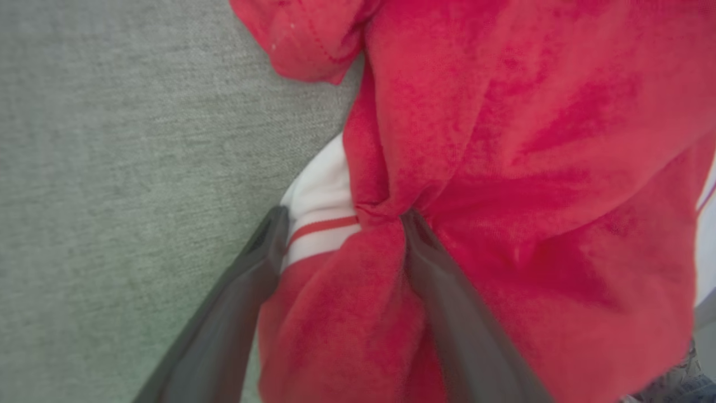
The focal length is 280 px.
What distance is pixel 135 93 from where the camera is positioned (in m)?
0.084

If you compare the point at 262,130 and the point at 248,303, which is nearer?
the point at 248,303

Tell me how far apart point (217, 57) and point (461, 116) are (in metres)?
0.080

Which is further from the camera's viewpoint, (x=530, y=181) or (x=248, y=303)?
(x=530, y=181)

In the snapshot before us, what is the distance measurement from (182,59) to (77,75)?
33mm

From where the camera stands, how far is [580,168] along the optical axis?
9.9cm

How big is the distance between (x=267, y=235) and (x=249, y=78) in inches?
2.00

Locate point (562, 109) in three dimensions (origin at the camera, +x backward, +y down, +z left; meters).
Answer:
(-0.099, -0.031, -0.076)

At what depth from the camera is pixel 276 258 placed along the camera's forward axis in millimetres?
83

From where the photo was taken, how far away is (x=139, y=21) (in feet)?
0.270

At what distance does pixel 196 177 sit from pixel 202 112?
0.021 m

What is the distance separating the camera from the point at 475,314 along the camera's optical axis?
61 millimetres

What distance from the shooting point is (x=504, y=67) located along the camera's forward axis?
0.093m

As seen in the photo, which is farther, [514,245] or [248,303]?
[514,245]

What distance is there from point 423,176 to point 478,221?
0.096ft

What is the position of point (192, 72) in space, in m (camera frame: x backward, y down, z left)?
(-0.086, -0.038, 0.052)

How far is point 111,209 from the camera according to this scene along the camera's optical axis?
87mm

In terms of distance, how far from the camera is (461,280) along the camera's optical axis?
70mm

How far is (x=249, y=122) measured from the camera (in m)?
0.090

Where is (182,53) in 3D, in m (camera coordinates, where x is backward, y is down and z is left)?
(-0.085, -0.044, 0.055)

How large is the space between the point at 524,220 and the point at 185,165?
0.385 feet
